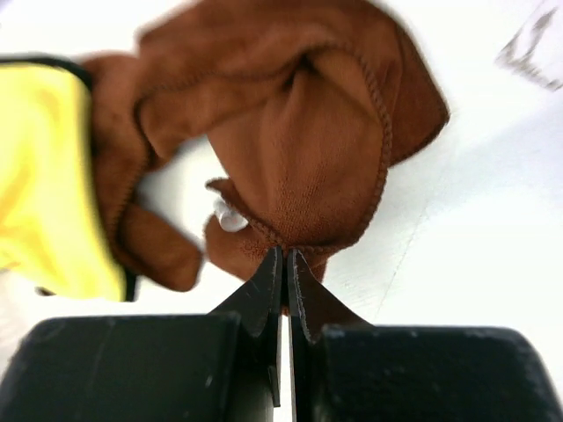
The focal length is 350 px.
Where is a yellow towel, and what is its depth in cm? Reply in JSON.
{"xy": [32, 134], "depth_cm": 27.0}
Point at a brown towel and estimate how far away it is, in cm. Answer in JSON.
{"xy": [300, 88], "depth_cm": 21.2}
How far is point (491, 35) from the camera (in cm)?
22.2
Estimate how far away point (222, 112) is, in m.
0.237
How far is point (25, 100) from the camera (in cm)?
26.2
